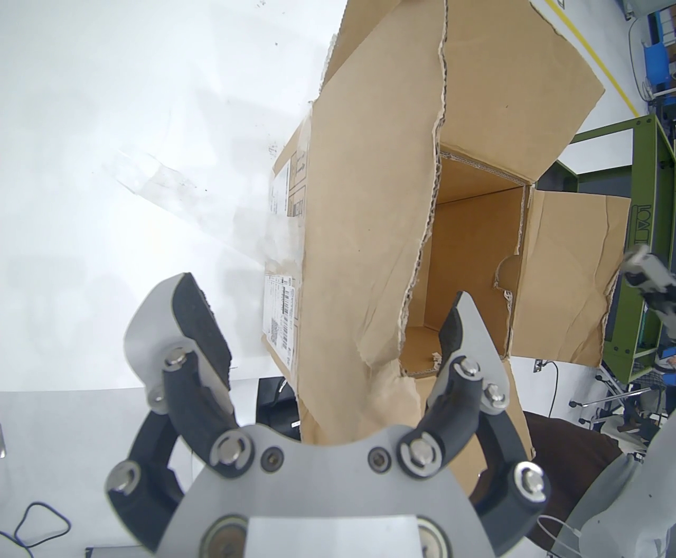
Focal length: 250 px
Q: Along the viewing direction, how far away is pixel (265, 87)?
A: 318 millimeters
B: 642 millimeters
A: A
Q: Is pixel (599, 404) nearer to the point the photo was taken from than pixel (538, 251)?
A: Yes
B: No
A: B
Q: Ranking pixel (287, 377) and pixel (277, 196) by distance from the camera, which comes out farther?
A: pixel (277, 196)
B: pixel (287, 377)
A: A
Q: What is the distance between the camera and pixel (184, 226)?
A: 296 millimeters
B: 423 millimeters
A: A
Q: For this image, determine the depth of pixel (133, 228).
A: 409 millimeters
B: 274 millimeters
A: B
